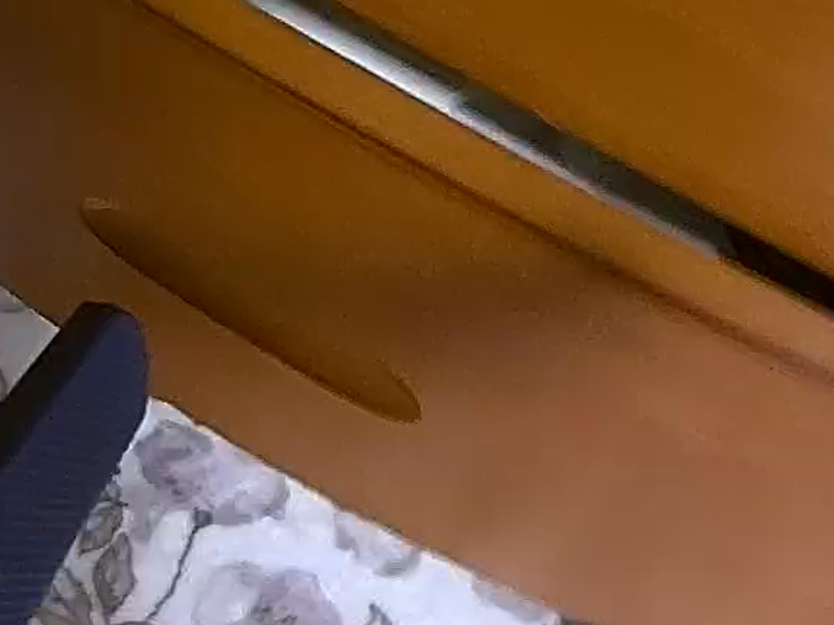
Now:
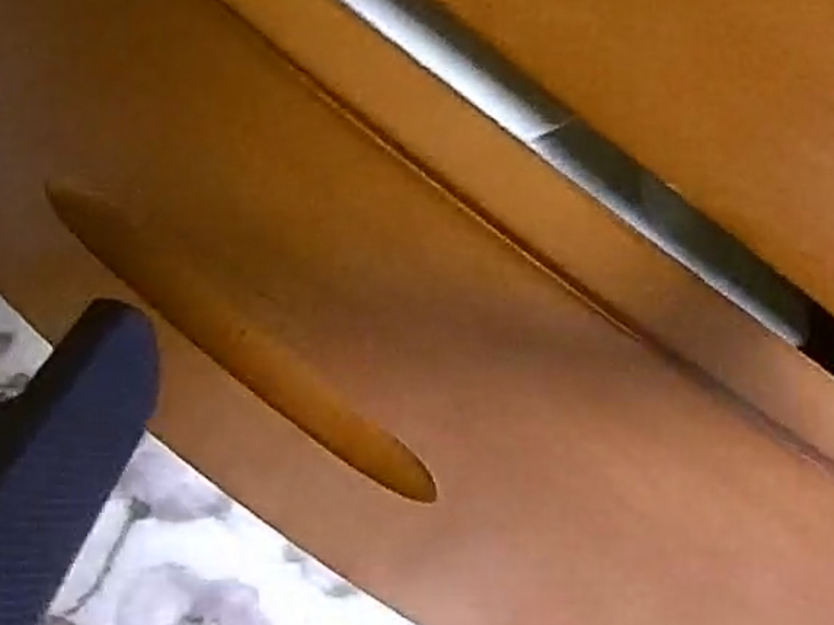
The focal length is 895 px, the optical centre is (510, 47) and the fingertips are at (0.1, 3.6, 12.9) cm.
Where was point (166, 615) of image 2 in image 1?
[237, 609]
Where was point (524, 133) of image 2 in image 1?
[451, 109]
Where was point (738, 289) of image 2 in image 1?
[662, 219]
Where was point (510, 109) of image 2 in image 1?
[428, 89]
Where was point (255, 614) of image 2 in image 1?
[317, 598]
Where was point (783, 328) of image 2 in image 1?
[705, 245]
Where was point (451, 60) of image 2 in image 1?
[376, 57]
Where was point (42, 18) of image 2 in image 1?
[54, 76]
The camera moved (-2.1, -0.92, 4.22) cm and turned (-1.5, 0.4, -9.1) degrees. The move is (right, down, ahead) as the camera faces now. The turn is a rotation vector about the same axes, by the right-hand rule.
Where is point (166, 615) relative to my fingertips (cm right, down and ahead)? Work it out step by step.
In image 1: (237, 609)
Lens distortion: too large to triangulate
Depth by eye ~ 27.0 cm
Right of the camera ~ -13.0 cm
Down from the camera ~ 21.4 cm
Offset = (right, down, depth) - fingertips = (-13.0, 21.4, 27.0) - (0.1, 3.6, 12.9) = (-13.1, 17.8, 14.1) cm
If I closed now, would that point be between the fingertips? no
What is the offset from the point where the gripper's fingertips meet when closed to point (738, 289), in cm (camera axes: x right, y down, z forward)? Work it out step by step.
In image 1: (662, 219)
Lens distortion: too large to triangulate
Depth by eye ~ 14.5 cm
Right of the camera ~ 3.9 cm
Down from the camera ~ 4.1 cm
Offset = (right, down, depth) - fingertips = (3.9, 4.1, 14.5) - (0.1, 3.6, 12.9) = (3.8, 0.5, 1.6) cm
If I closed now, would that point be between the fingertips? maybe
